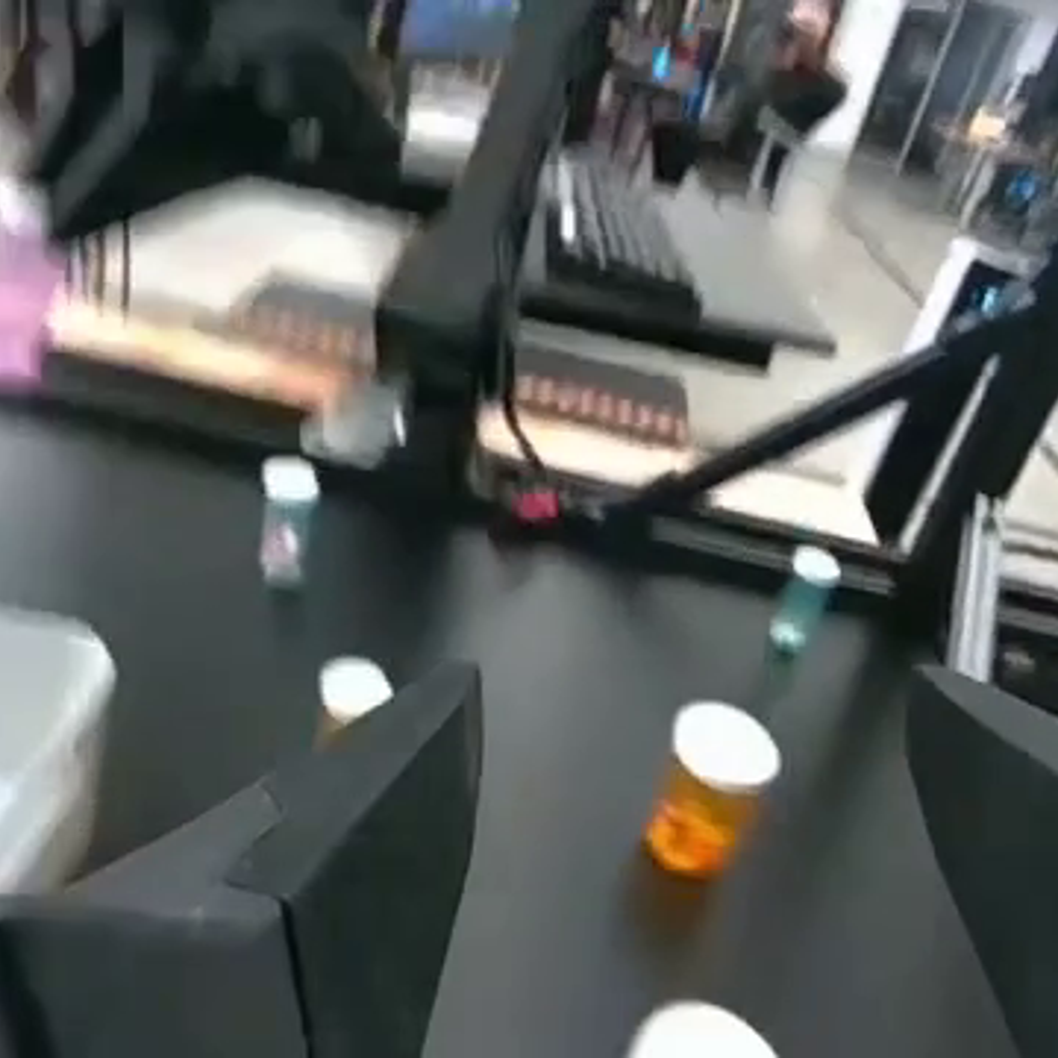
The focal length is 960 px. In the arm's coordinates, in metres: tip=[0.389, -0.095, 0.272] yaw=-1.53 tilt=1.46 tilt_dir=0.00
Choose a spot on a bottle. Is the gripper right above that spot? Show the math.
Bottle: at (22, 280)
Where the gripper would land: below the picture
Error right in the picture ≈ -0.199 m
Error up in the picture ≈ 0.232 m
Picture right, in the arm's axes = (cos(yaw), sin(yaw)) = (cos(-1.53), sin(-1.53)) = (0.041, -0.999)
Picture up, in the arm's axes = (-sin(yaw), cos(yaw)) = (0.999, 0.041)
Move = error right × picture right + error up × picture up = -0.199 × (0.041, -0.999) + 0.232 × (0.999, 0.041) = (0.224, 0.208) m
Goal = tip + move = (0.389, -0.095) + (0.224, 0.208) = (0.613, 0.113) m
Length of the move = √(0.224² + 0.208²) = 0.306 m
Lined up (within 0.02 m)? 0.306 ≥ 0.02, so no
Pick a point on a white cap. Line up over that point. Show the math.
White cap: at (727, 750)
Where the gripper would land: below the picture
Error right in the picture ≈ 0.099 m
Error up in the picture ≈ 0.238 m
Picture right, in the arm's axes = (cos(yaw), sin(yaw)) = (cos(-1.53), sin(-1.53)) = (0.041, -0.999)
Picture up, in the arm's axes = (-sin(yaw), cos(yaw)) = (0.999, 0.041)
Move = error right × picture right + error up × picture up = 0.099 × (0.041, -0.999) + 0.238 × (0.999, 0.041) = (0.242, -0.089) m
Goal = tip + move = (0.389, -0.095) + (0.242, -0.089) = (0.631, -0.184) m
Length of the move = √(0.242² + (-0.089)²) = 0.258 m
Lined up to begin with (within 0.02 m)? 0.258 ≥ 0.02, so no
